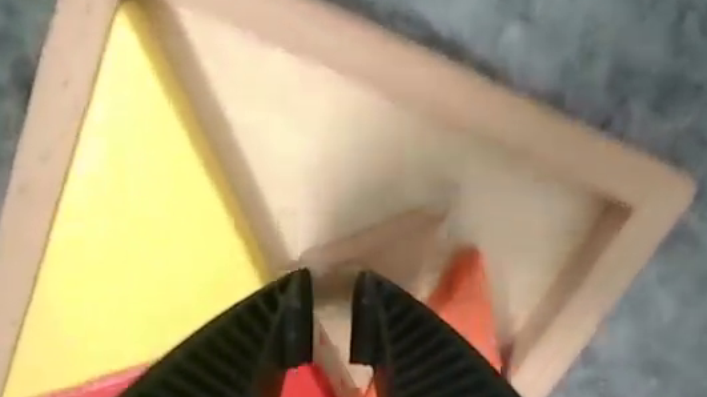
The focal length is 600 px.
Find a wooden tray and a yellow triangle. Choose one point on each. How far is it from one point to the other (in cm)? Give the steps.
Wooden tray: at (342, 125), depth: about 11.6 cm
Yellow triangle: at (149, 255), depth: about 11.9 cm
Difference in the image plane: about 4.6 cm
Depth difference = 11.9 - 11.6 = 0.3 cm
Total distance = sqrt(difference in the image plane^2 + depth difference^2) = sqrt(4.6^2 + 0.3^2) = 4.6 cm
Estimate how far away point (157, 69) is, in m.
0.11
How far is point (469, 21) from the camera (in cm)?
11.0
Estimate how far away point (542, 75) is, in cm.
11.4
